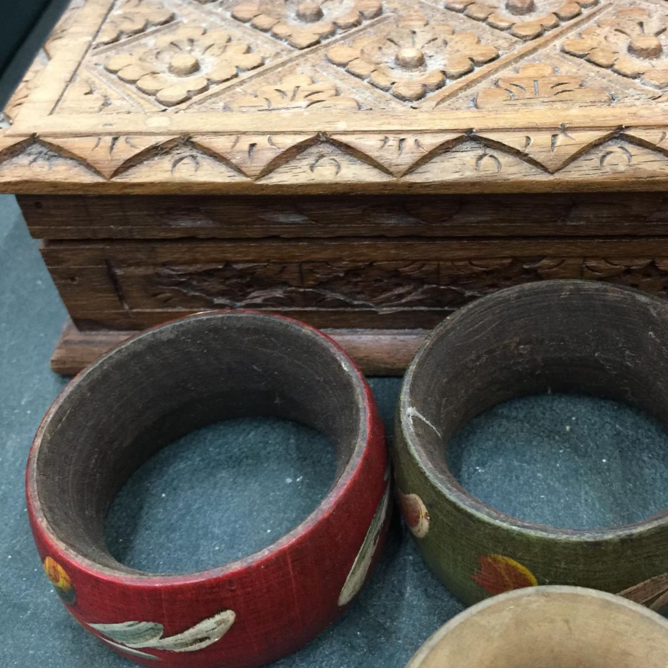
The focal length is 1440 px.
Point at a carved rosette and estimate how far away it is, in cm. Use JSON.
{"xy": [412, 57], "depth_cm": 34.4}
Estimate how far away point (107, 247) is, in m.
0.348
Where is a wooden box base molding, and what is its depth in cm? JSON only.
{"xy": [410, 339], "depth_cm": 36.4}
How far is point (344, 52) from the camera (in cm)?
35.0
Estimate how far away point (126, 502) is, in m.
0.349
